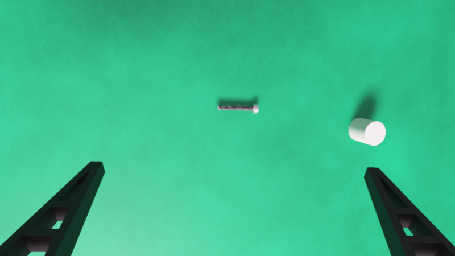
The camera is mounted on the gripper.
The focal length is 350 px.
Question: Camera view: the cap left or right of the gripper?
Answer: right

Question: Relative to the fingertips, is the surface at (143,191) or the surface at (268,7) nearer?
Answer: surface at (143,191)

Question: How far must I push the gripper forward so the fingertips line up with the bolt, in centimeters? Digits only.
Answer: 7.4

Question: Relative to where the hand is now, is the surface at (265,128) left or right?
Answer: right

